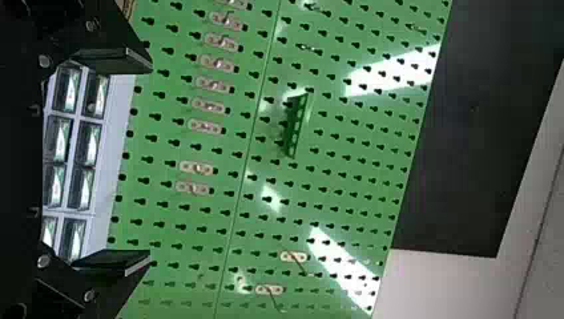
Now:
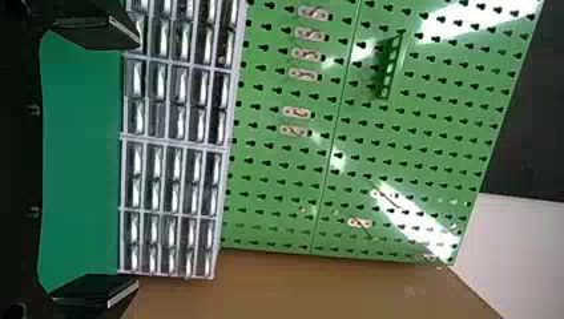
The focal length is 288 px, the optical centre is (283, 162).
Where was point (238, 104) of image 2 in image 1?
[125, 156]
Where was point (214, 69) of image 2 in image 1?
[80, 119]
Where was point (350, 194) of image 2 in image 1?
[258, 258]
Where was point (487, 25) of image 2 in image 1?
[389, 91]
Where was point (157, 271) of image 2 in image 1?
out of view
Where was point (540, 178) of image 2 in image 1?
[443, 234]
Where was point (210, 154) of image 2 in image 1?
[69, 222]
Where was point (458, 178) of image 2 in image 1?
[369, 237]
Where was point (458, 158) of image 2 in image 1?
[368, 217]
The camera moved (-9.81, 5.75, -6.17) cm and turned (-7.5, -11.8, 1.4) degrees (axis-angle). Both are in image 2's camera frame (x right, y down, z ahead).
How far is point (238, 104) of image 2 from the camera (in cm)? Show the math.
Match in image 1: (125, 156)
Lens distortion: small
Without the rotation = (125, 156) rotated by (7.5, 11.8, -1.4) degrees = (194, 123)
Shift in x = 194 - 238 = -44 px
Pixels from centre = 194 - 283 = -89 px
Depth = (focal length * move right - pixels from centre * move ahead) / shift = (288 * (-9.81) - (-89) * (-6.17)) / (-44) = (-2825.28 - 549.13) / (-44) = -3374.41 / (-44) = 76.7 cm
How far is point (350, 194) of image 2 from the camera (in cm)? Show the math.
Match in image 1: (258, 258)
Lens distortion: small
Without the rotation = (258, 258) rotated by (7.5, 11.8, -1.4) degrees = (319, 218)
Shift in x = 319 - 350 = -31 px
Pixels from centre = 319 - 283 = 36 px
Depth = (focal length * move right - pixels from centre * move ahead) / shift = (288 * (-9.81) - 36 * (-6.17)) / (-31) = (-2825.28 - (-222.12)) / (-31) = -2603.16 / (-31) = 84.0 cm
